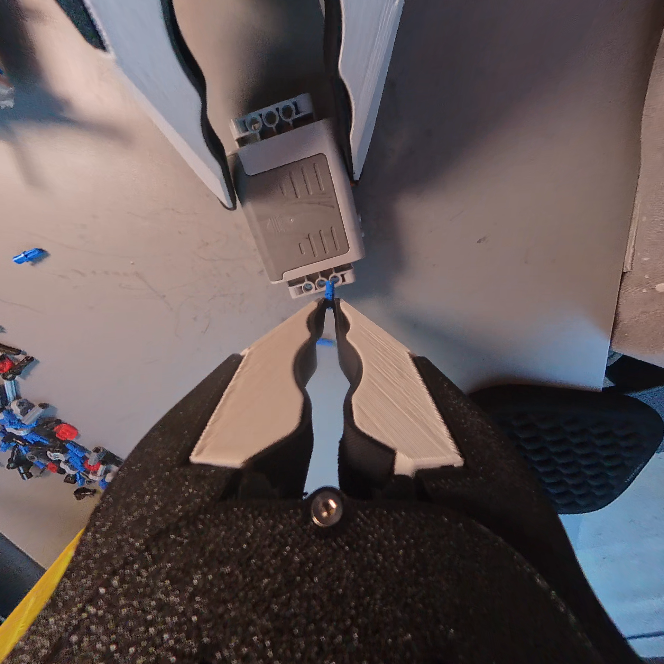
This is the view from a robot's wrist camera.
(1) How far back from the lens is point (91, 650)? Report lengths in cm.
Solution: Roughly 3.7cm
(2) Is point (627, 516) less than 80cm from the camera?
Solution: Nope
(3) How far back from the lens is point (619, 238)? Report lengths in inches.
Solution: Roughly 7.0in
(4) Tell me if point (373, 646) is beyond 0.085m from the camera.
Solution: Nope
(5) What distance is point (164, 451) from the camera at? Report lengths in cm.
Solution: Roughly 6.6cm
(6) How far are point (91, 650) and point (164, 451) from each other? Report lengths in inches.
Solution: Roughly 1.3in
